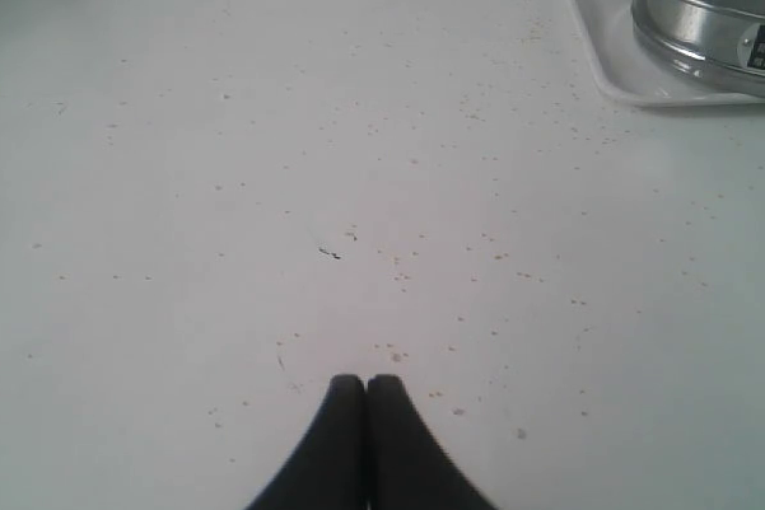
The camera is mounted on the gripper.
Prompt: How far is the white tray near [630, 78] in front of your fingers, counting only the direction they point? In centimetres, please.
Response: 32.4 centimeters

Prompt: How much do the fingers need to go left or right to get in line with the white tray near [630, 78]? In centimetres, please.
Response: right 17.7 centimeters

Prompt: Identify whether the end effector should move up or down in the wrist image to point at the white tray near [630, 78].
Response: up

